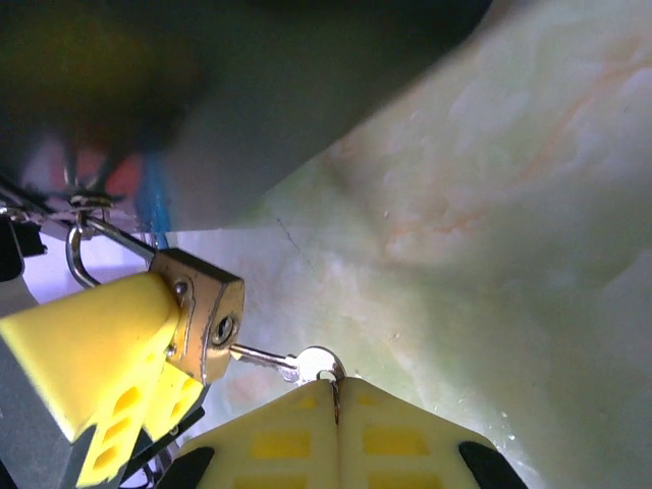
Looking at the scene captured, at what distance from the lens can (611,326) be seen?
0.07 metres

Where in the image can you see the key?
(295, 361)

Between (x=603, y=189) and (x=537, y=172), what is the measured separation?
0.042ft

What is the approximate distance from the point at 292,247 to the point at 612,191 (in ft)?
0.40

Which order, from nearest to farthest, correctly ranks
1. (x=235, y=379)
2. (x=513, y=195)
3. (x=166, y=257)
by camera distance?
1. (x=513, y=195)
2. (x=166, y=257)
3. (x=235, y=379)

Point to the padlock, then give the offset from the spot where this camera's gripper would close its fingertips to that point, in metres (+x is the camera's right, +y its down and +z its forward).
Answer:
(209, 316), offset (-0.032, -0.019, 0.007)

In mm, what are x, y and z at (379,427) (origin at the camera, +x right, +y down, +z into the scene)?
(9, 32, 70)

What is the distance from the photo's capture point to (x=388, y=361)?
121 mm

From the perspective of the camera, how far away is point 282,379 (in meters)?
0.19

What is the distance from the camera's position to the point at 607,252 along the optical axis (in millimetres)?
69

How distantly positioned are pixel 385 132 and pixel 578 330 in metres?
0.07

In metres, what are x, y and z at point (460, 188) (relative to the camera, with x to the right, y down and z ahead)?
(0.031, -0.013, 0.094)

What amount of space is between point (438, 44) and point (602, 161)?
0.138 feet

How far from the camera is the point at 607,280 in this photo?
69 millimetres

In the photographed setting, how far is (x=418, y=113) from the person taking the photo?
104 mm

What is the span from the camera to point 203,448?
6.3 cm

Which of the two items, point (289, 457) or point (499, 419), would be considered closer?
point (289, 457)

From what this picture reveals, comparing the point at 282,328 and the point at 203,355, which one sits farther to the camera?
the point at 282,328

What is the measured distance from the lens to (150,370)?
103 millimetres
